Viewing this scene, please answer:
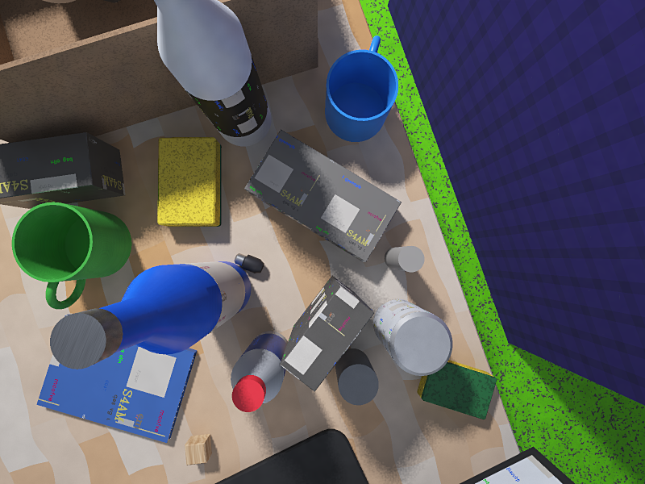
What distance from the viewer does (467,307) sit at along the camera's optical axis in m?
0.501

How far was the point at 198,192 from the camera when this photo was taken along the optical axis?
1.544 ft

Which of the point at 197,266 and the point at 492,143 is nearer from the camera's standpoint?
the point at 197,266

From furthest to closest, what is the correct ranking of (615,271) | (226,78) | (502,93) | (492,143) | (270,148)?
(492,143) > (502,93) > (615,271) > (270,148) > (226,78)

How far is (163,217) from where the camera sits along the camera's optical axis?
469 millimetres

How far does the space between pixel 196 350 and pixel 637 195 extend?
657 mm

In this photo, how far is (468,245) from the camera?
3.688ft

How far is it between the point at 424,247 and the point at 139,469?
1.591 feet

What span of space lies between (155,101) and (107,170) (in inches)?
4.20

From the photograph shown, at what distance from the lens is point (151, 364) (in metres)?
0.481

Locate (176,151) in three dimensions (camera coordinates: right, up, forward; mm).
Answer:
(-188, 117, 472)

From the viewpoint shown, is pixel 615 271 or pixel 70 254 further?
pixel 615 271

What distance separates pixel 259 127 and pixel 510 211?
65.9 cm

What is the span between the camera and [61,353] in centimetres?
19.7

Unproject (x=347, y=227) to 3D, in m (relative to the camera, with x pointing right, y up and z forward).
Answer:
(0.031, 0.018, 0.463)

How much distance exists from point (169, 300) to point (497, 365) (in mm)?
1107

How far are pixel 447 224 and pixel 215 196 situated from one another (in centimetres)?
83.5

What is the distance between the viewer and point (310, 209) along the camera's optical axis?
18.25 inches

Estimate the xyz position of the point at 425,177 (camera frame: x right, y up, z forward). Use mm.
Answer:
(317, 198, 1130)

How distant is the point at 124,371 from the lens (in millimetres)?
481

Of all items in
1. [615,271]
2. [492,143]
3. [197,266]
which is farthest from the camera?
[492,143]

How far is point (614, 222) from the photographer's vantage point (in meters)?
0.579
